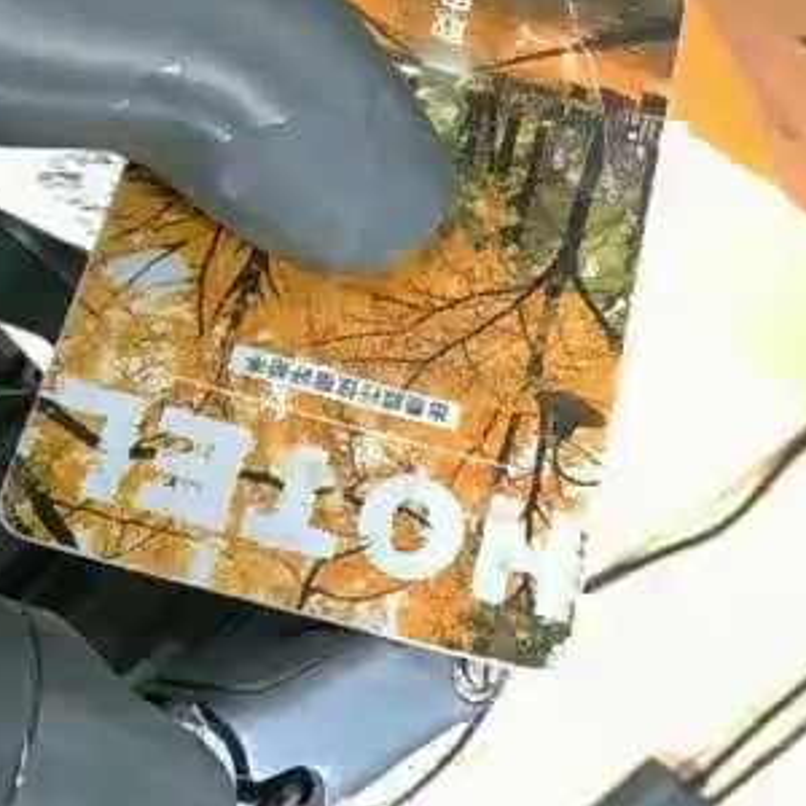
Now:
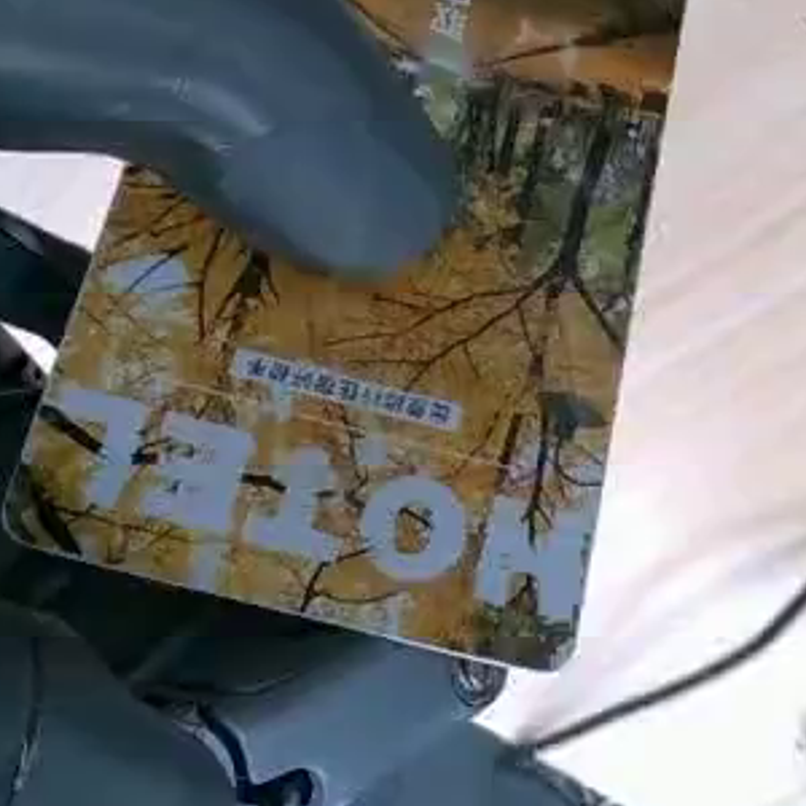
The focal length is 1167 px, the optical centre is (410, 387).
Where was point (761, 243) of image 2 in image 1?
hidden
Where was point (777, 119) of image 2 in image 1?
hidden
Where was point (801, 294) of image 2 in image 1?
hidden
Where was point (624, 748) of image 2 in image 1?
out of view
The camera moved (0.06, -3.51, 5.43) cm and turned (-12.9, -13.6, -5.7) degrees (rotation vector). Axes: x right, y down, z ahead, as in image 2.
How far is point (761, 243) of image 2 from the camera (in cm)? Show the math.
Match in image 1: hidden, so can't triangulate
Estimated depth ≈ 24.8 cm
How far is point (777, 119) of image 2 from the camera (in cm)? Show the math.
Match in image 1: hidden, so can't triangulate
Estimated depth ≈ 22.5 cm
